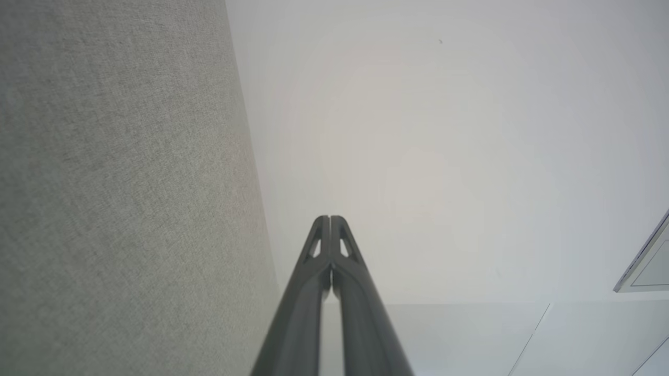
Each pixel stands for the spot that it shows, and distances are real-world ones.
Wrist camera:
How far is it from the point at 108,355 over to the point at 173,124?
Answer:
roughly 161 mm
distance camera the point at 96,137
Answer:
The depth is 139 mm.
The point at 108,355 closer than the point at 188,95? (yes/no)
Answer:
yes
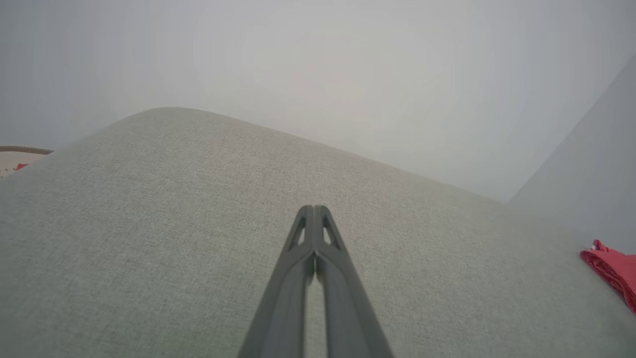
How far is it from the point at 547,253 over to the point at 233,286?
Answer:
roughly 468 mm
distance camera the point at 125,263
Answer:
The depth is 186 mm.
The point at 408,266 closer than the point at 589,255? (yes/no)
Answer:
yes
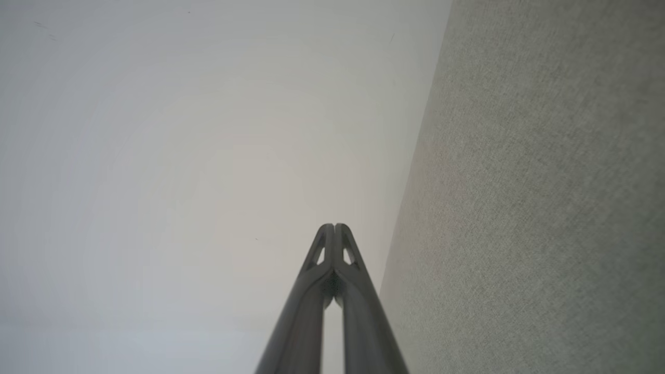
How far is it from the point at 476,57 over to the point at 617,256?
Answer:
roughly 169 mm
distance camera the point at 476,57
Answer:
The depth is 204 mm.
The point at 119,88 closer than the point at 617,256? (yes/no)
Answer:
no
